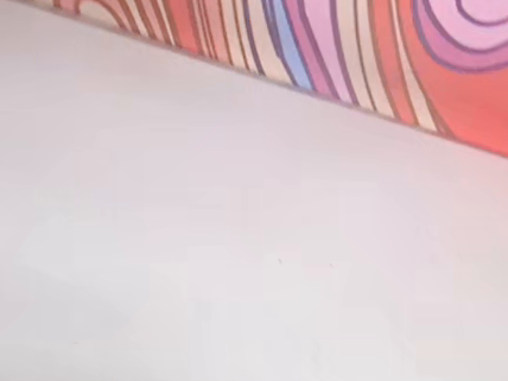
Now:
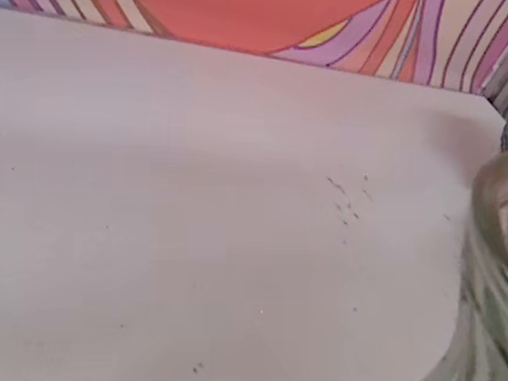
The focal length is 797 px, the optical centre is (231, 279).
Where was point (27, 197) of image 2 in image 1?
[343, 294]
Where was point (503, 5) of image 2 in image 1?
out of view
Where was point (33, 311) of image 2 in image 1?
out of view
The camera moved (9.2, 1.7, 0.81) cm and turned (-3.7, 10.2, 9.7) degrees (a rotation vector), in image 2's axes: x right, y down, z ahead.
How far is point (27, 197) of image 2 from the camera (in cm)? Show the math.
Match in image 1: (343, 294)
Lens distortion: small, but non-square pixels can throw off triangulation
Depth by eye ≈ 43.3 cm
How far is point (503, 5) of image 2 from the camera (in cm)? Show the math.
Match in image 1: out of view, so can't triangulate
Depth by eye ≈ 81.0 cm
